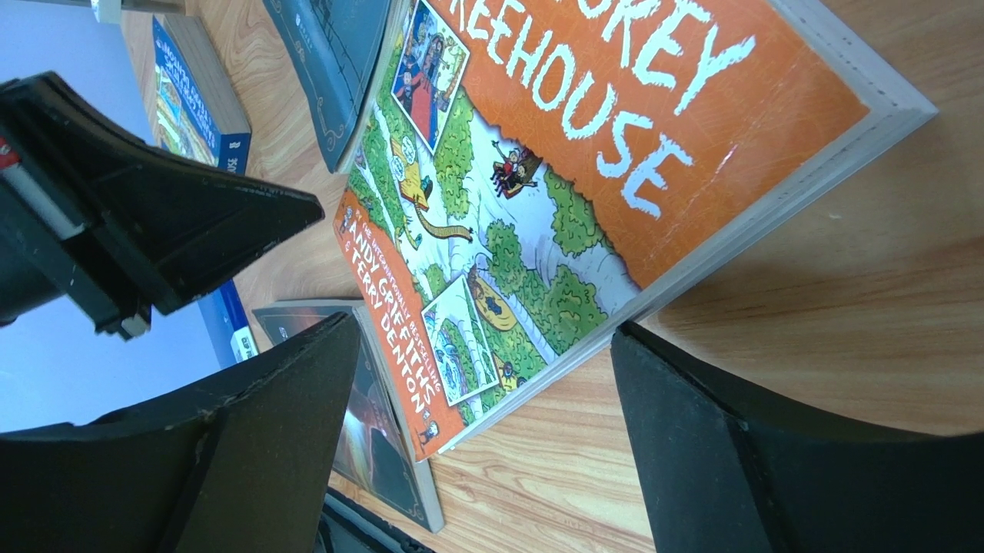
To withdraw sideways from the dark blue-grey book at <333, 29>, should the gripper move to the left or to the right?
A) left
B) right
B)
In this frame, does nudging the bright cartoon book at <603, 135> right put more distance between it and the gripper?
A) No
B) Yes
B)
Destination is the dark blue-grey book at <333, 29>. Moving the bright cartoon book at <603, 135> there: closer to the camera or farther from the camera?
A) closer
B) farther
B)
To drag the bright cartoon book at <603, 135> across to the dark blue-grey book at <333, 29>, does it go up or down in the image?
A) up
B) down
A)
